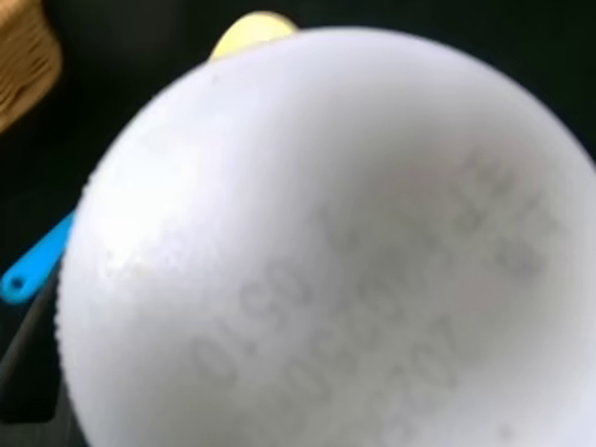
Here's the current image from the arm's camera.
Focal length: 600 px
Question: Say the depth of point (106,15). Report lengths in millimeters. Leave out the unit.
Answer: 287

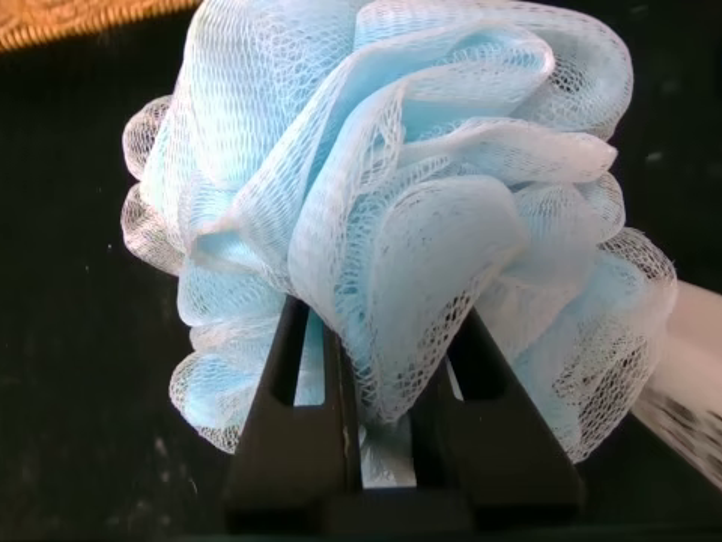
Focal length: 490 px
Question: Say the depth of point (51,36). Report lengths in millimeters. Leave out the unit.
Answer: 173

